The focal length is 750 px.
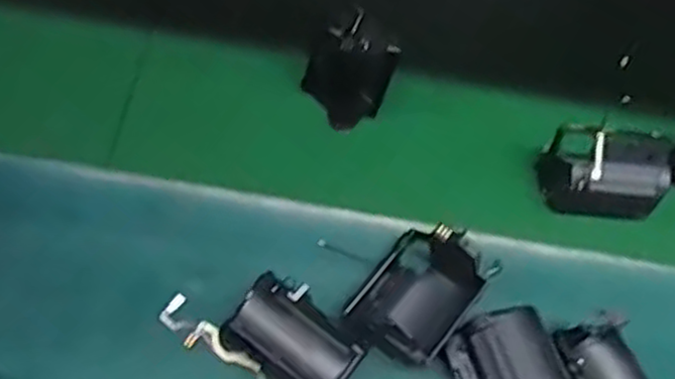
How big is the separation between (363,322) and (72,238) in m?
0.171

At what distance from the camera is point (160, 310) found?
412mm

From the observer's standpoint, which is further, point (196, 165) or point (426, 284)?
point (196, 165)

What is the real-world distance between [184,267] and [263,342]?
0.246ft

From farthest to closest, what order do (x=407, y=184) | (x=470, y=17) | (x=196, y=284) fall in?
(x=470, y=17) → (x=407, y=184) → (x=196, y=284)

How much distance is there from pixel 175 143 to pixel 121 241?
0.121 meters

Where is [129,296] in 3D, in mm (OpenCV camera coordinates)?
(-116, 60, 412)

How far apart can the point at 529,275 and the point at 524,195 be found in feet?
0.602

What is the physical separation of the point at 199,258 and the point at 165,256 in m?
0.019

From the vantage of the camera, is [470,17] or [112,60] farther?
[470,17]

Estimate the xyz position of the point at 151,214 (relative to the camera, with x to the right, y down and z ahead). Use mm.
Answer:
(-107, 14, 428)

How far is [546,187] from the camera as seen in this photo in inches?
19.99

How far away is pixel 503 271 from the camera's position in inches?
17.87

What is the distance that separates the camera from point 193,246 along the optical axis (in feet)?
1.394

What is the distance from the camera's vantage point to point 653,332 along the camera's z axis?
467mm

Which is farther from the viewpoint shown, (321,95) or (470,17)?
(470,17)

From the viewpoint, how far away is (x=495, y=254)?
45.0 centimetres

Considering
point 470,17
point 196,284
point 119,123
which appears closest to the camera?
point 196,284

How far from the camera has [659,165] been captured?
1.606 ft

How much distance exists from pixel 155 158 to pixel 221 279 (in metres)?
0.136

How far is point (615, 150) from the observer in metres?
0.484

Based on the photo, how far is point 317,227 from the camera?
44.4 cm

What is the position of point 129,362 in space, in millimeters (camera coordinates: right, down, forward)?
(-111, 93, 396)
